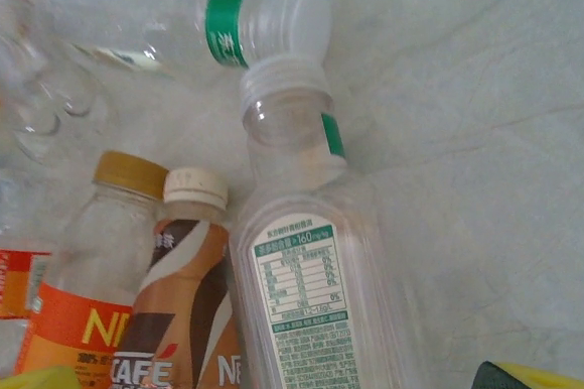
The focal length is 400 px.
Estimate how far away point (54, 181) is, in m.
0.244
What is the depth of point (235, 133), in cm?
22.1
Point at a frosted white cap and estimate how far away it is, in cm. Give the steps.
Pixel: (282, 73)
Endpoints: (240, 90), (323, 69)
Size in the image = √((323 − 240)² + (90 − 69)²) = 86 px
Physical size ≈ 3.6 cm
Depth = focal length × physical size / size in the image = 400 × 3.6 / 86 = 16.7 cm
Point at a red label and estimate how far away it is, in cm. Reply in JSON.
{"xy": [75, 331], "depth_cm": 18.1}
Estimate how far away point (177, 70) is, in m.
0.212
